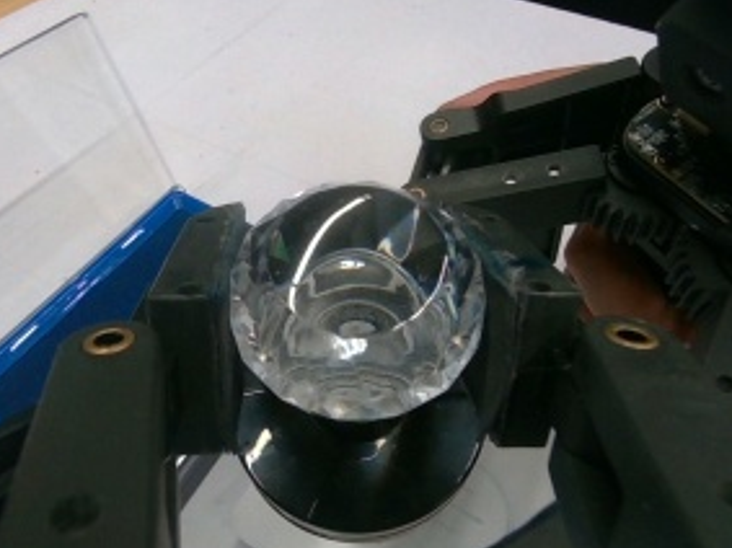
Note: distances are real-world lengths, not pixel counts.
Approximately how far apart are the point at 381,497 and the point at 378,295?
0.034 metres

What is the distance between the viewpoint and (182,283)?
81mm

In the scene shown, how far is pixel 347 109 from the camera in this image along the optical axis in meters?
0.346

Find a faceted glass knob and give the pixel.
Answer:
[358,301]

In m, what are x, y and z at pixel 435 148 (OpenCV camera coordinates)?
(0.019, -0.035, 0.159)

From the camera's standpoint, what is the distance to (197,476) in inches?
7.62

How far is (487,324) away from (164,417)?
2.07 inches

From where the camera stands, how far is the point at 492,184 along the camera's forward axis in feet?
0.471

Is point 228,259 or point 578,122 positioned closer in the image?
point 228,259

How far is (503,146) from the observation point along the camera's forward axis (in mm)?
160

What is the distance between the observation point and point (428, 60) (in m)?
0.393

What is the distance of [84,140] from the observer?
22.4cm

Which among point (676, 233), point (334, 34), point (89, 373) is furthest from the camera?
point (334, 34)

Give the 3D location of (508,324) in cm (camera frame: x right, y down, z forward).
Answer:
(2.1, 0.8, 8.7)

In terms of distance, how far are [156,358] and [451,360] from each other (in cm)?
4.3

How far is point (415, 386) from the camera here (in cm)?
8.4

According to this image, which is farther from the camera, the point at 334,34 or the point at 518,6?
the point at 518,6

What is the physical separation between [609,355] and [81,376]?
0.224 ft
